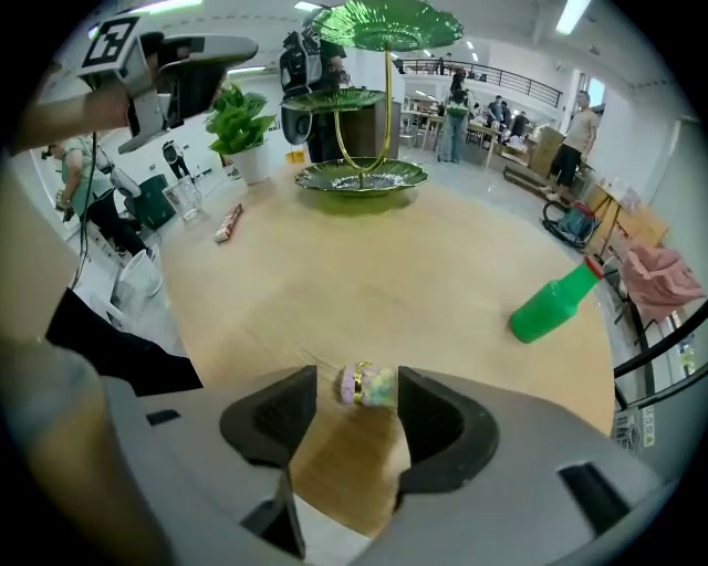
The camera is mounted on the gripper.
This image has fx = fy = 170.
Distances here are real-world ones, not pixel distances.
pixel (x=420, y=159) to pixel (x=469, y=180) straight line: 94 centimetres
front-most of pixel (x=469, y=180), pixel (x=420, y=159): Pixel (x=469, y=180)
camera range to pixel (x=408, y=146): 302 centimetres
